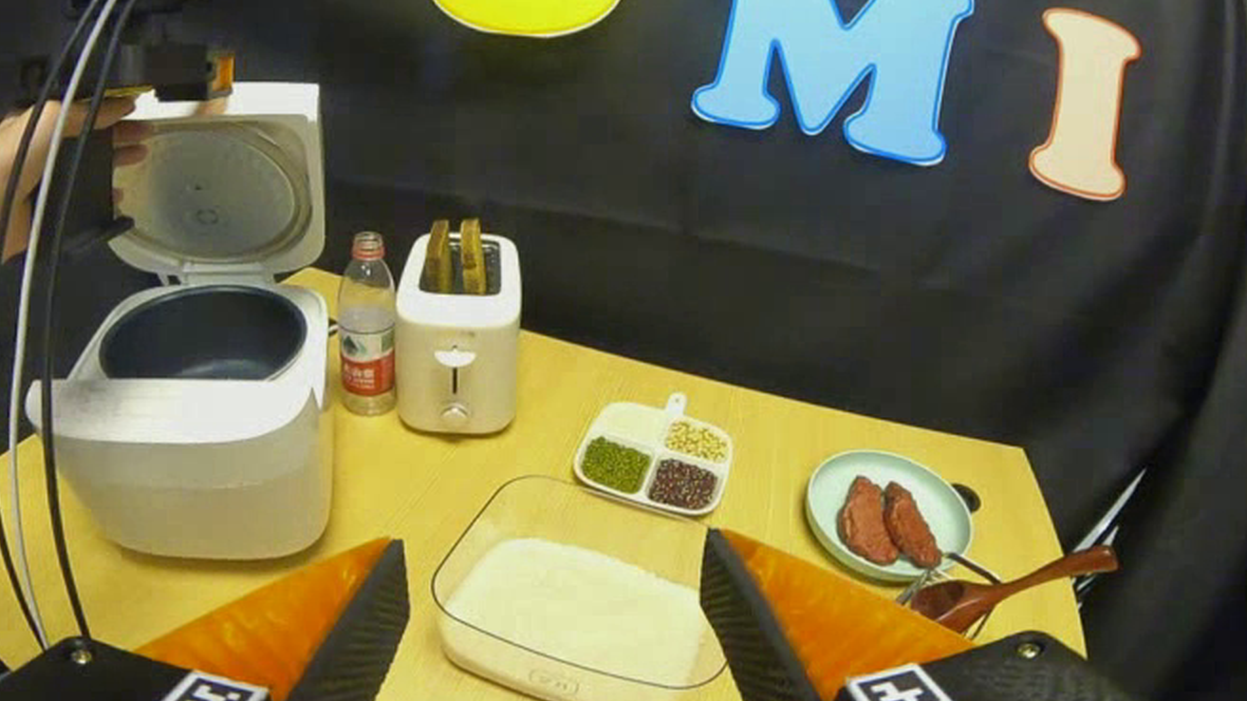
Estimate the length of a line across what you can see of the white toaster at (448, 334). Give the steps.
Real size ≈ 11.5 cm
Endpoints: (395, 334), (517, 334)
Size in pixels = 517 - 395 = 122 px
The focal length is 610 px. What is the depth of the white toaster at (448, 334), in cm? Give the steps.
Distance from the camera = focal length · real size / size in pixels = 610 · 11.5 / 122 = 57.5 cm
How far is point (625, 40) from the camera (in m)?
0.709
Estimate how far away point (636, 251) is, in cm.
83.2
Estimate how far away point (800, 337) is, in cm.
81.6
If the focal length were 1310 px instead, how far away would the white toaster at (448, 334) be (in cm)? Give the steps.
Distance from the camera = focal length · real size / size in pixels = 1310 · 11.5 / 122 = 123.5 cm
